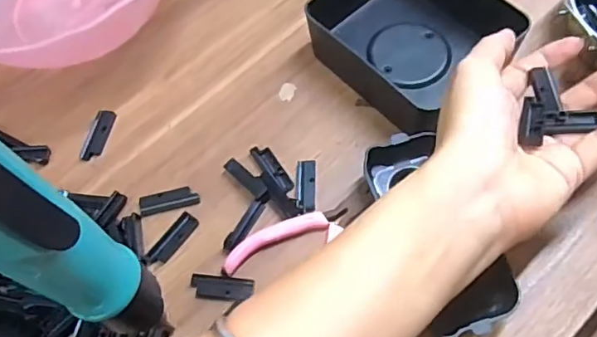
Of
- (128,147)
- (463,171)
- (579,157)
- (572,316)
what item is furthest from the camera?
(128,147)

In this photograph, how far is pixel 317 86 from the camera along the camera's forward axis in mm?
364

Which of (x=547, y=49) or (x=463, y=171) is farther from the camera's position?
(x=547, y=49)

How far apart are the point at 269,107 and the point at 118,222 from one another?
119mm

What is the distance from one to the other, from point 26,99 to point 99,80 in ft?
0.179

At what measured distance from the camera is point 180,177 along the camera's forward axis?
34.1 centimetres

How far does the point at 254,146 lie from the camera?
0.345 metres

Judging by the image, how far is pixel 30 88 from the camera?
1.265 feet

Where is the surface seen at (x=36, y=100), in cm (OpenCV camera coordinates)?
(-18.2, -4.7, 38.0)

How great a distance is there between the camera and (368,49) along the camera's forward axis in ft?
1.205

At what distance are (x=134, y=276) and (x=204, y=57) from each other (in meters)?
0.200

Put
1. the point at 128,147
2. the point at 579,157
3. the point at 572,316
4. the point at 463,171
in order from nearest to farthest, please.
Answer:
the point at 463,171 < the point at 579,157 < the point at 572,316 < the point at 128,147

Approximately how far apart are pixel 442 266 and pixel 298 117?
167mm

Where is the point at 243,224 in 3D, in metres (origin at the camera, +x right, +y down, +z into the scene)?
(-0.032, 0.033, 0.320)

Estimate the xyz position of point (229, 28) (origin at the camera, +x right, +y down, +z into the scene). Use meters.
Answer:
(-0.051, -0.102, 0.399)

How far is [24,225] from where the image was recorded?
164mm

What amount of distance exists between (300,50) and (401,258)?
0.209 meters

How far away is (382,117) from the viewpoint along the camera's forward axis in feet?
1.150

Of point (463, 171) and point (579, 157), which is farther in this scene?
point (579, 157)

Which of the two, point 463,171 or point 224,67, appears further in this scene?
point 224,67

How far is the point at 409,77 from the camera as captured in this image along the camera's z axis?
359 mm

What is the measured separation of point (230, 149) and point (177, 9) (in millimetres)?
126

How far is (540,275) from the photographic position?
0.299 metres
